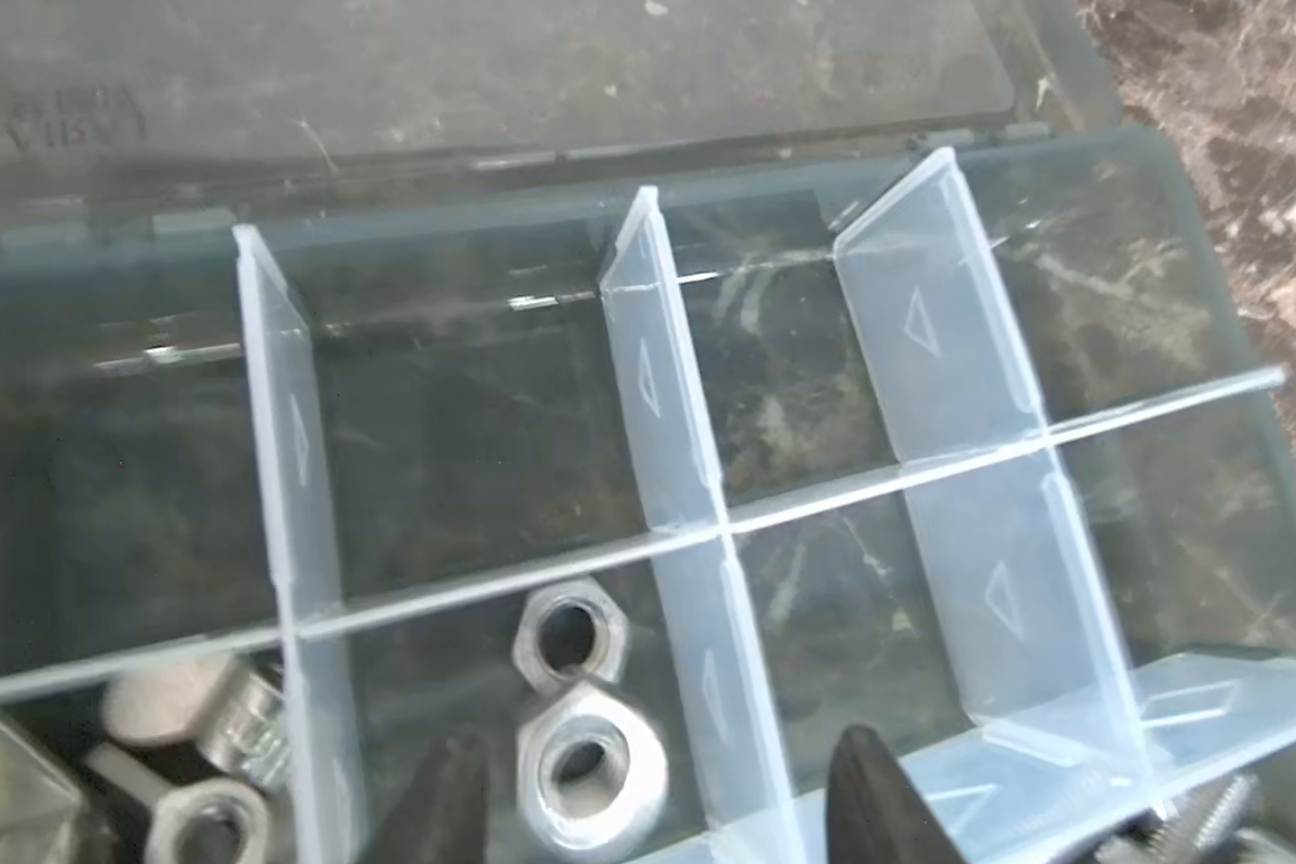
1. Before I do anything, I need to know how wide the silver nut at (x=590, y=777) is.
I'd put it at 3.5cm.
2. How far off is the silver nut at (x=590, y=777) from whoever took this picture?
Depth: 16.7cm.
